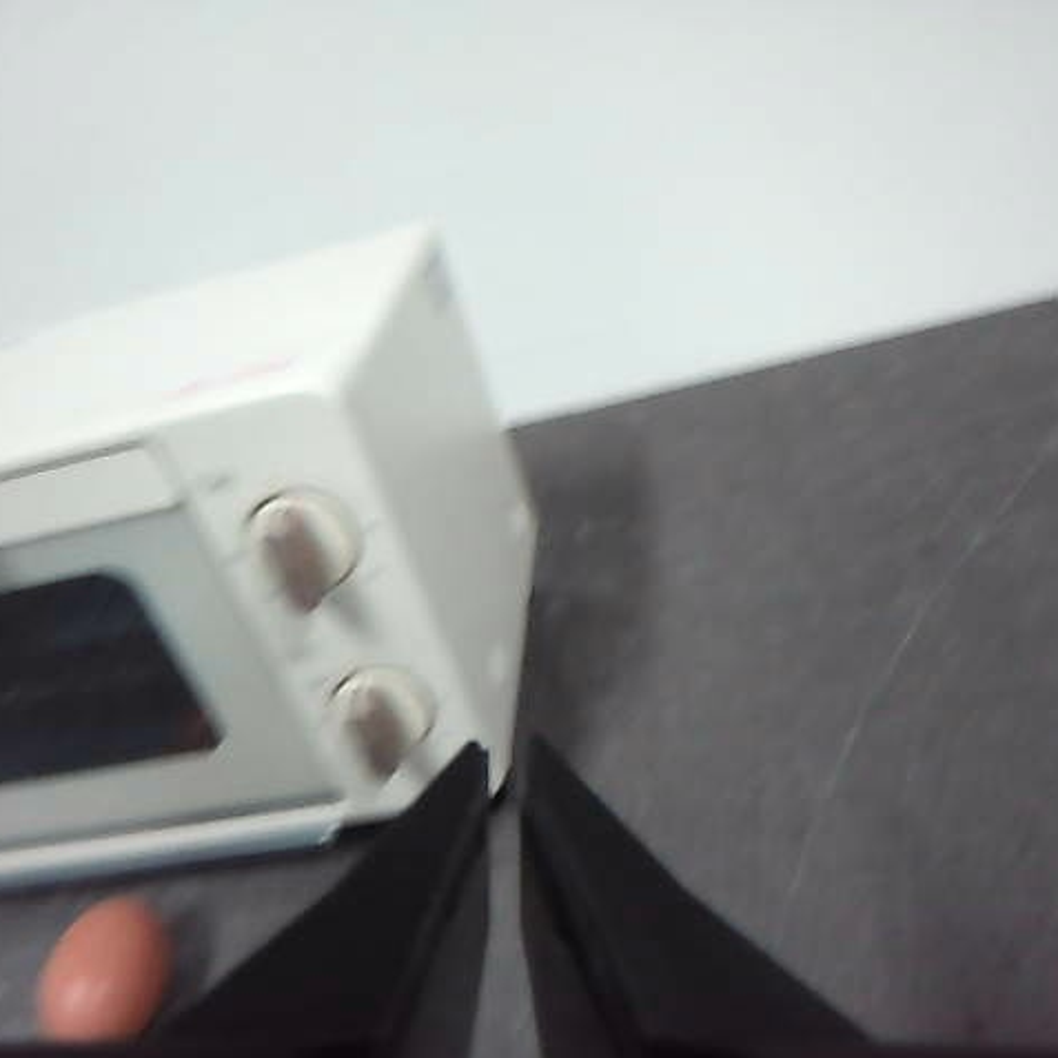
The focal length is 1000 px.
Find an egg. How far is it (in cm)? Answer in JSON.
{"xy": [105, 977], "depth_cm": 35.4}
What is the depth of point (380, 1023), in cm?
6.7
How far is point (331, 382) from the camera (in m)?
0.302
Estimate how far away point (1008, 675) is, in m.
0.397
